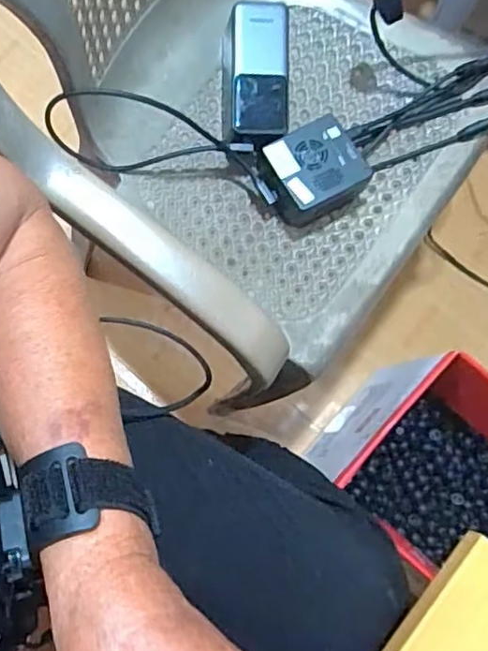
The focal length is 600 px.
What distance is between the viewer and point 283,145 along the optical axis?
557 millimetres

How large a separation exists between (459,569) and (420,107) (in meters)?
0.430

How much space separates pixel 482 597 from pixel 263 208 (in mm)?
373

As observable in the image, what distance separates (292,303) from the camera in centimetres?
57.0

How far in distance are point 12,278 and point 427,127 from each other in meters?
0.486

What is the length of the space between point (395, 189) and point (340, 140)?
0.081 m

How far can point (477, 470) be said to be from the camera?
0.814 m

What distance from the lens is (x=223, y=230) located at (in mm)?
581

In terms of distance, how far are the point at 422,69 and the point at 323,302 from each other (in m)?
0.259

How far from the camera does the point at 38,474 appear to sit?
22.7cm

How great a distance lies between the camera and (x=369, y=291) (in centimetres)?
58.5

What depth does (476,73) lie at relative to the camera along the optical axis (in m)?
0.617

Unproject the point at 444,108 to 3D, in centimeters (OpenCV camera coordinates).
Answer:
(18.3, -21.2, 62.1)

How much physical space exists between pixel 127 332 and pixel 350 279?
15.11 inches

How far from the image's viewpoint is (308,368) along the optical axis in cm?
55.7

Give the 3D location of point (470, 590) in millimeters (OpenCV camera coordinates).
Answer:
(115, 141, 360)

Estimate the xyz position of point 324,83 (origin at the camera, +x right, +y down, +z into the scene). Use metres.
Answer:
(0.074, -0.250, 0.633)

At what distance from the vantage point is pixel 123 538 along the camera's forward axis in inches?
8.82
